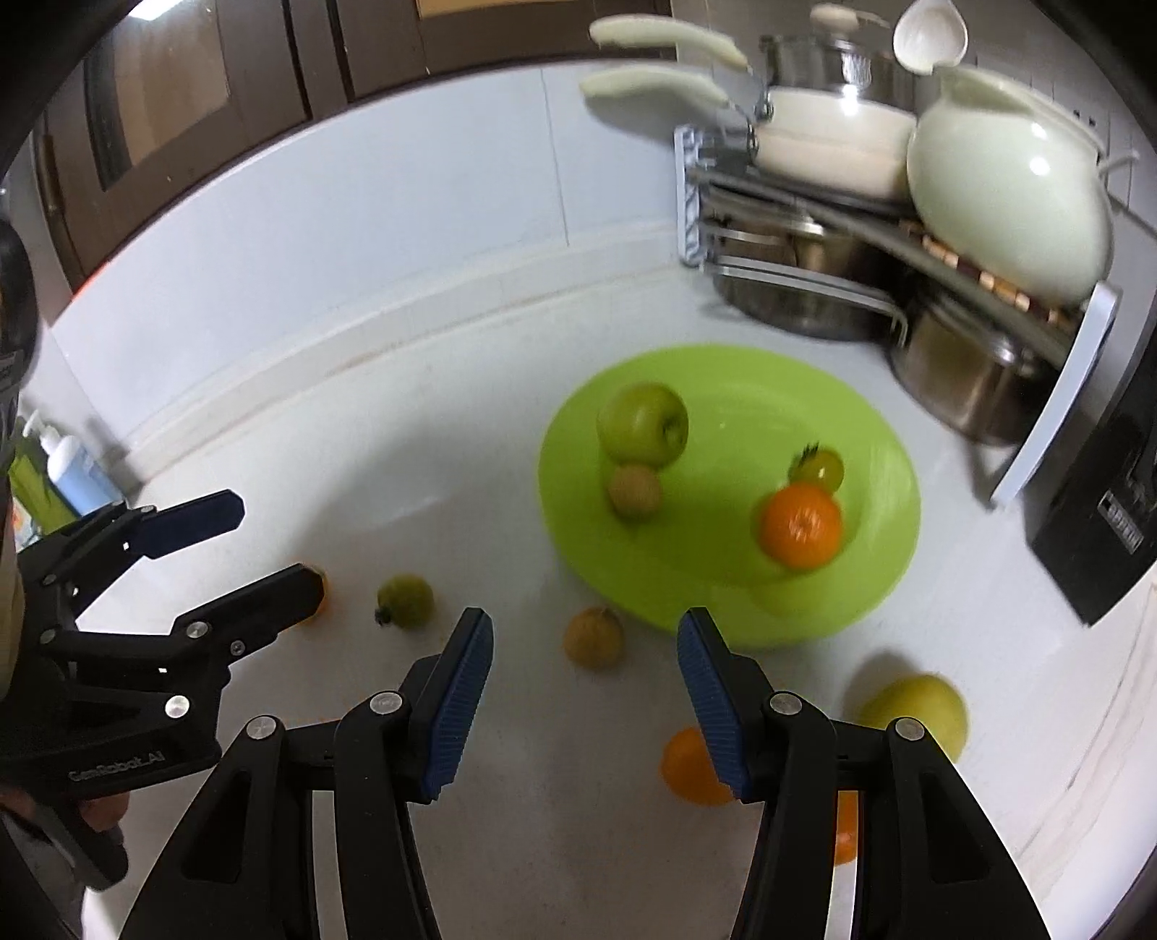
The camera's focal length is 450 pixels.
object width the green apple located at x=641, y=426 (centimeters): 4.9
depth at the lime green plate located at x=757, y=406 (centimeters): 28.0
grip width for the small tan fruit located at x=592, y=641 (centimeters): 2.5
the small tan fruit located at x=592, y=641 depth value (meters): 0.176
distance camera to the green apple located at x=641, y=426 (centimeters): 22.4
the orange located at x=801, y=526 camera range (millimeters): 182
